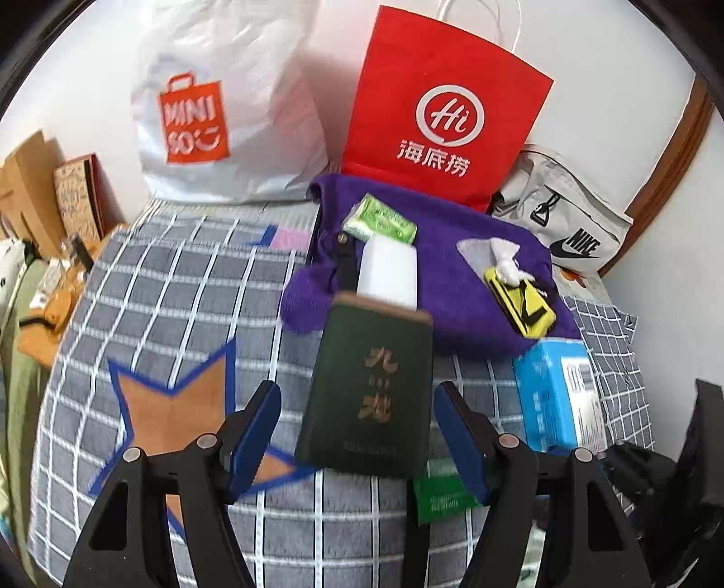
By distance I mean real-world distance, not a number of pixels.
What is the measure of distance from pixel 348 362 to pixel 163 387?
0.157 metres

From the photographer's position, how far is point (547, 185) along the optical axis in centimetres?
32.6

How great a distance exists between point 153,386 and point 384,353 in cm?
19.0

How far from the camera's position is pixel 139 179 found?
1.312 feet

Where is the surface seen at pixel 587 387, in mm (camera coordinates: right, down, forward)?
(239, 76, 209)

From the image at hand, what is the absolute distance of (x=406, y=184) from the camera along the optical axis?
0.349m

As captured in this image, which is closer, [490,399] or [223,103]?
[223,103]

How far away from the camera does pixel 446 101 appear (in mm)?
242

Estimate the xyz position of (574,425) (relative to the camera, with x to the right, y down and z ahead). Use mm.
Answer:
(201, 103, 184)

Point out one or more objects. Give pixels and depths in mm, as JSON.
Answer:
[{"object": "white pack", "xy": [389, 276], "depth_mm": 250}, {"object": "yellow tissue pouch", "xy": [520, 298], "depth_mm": 306}, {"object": "green tissue pack", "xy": [380, 224], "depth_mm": 296}, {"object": "grey sling bag", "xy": [565, 217], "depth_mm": 341}, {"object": "checked bedspread", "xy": [181, 294], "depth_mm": 233}, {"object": "green packet", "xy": [439, 493], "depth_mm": 185}]

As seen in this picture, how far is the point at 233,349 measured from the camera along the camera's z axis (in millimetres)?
219

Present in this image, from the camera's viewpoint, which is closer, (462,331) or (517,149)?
(462,331)

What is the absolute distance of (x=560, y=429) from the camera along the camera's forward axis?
185 mm

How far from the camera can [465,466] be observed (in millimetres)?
75

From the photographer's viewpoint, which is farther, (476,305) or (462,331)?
(476,305)

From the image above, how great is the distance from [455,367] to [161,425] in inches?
10.58

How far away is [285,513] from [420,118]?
0.413 meters

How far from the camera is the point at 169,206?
11.11 inches
